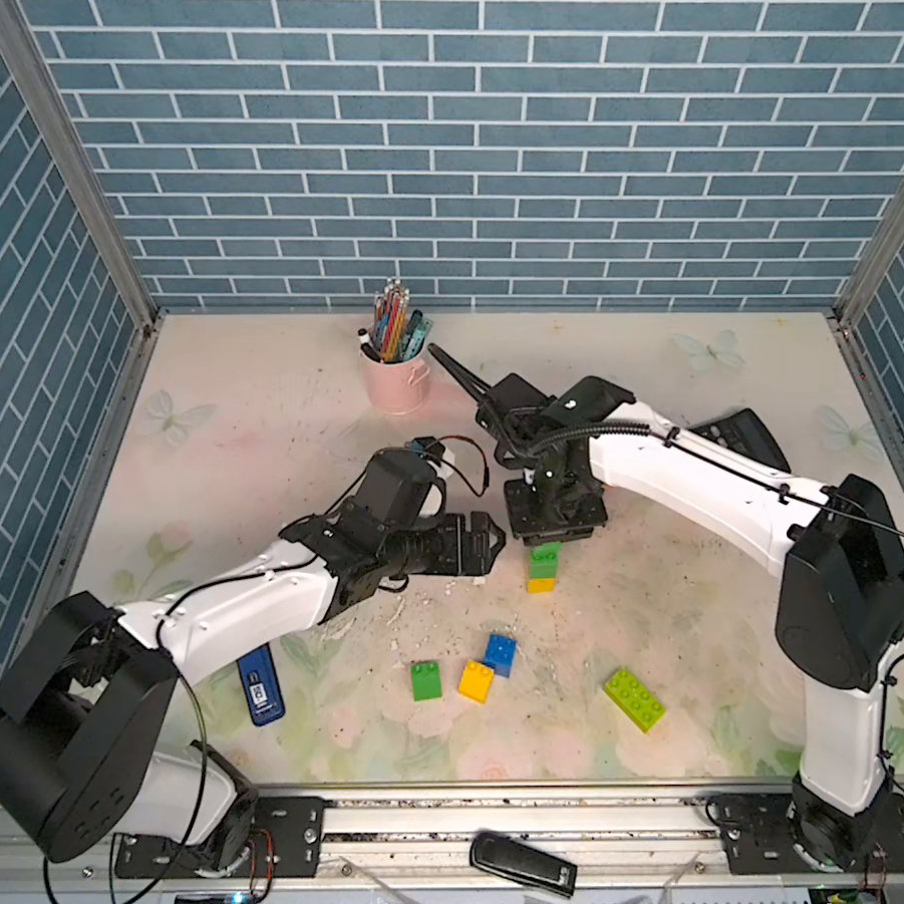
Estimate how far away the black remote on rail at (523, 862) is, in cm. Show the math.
True size ≈ 11.0 cm
Endpoints: (468, 843), (578, 881)
Apparent size = √((578 - 468)² + (881 - 843)²) = 116 px
Focal length ≈ 740 px
Depth = focal length · true size / apparent size = 740 · 11.0 / 116 = 70.2 cm
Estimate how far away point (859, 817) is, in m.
0.637
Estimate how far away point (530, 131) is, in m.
1.013
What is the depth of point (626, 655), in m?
0.877
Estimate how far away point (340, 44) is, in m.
0.918
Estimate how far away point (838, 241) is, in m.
1.175
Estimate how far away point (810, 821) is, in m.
0.662
